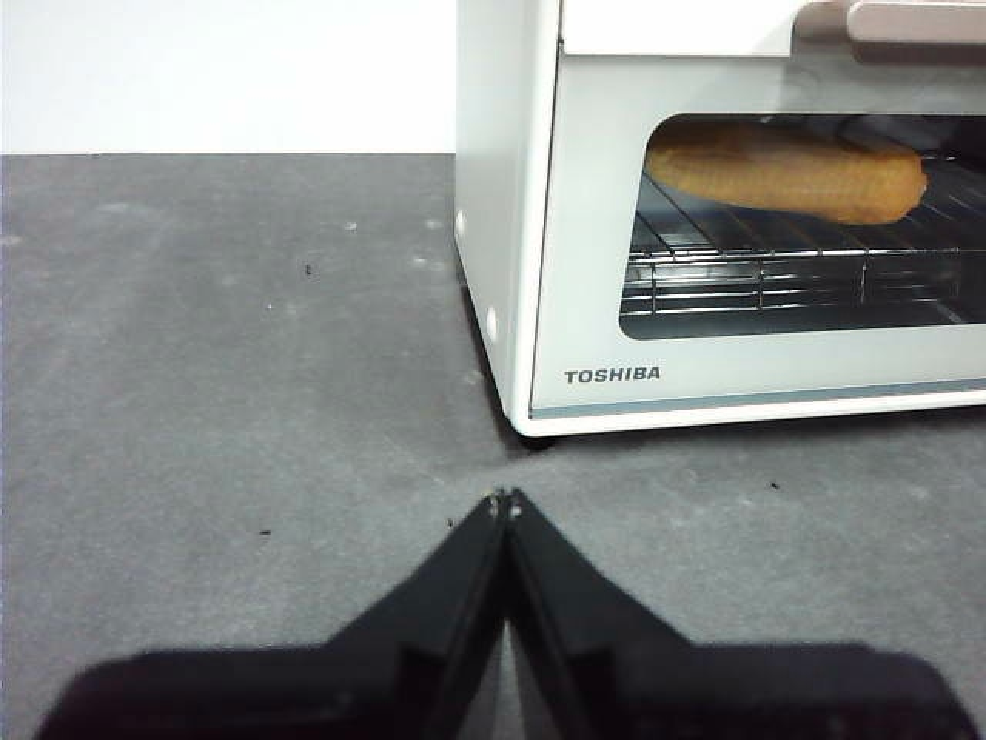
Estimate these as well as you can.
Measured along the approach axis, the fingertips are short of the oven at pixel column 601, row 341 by 15.7 cm.
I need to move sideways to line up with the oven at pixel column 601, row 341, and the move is 3.7 cm to the right.
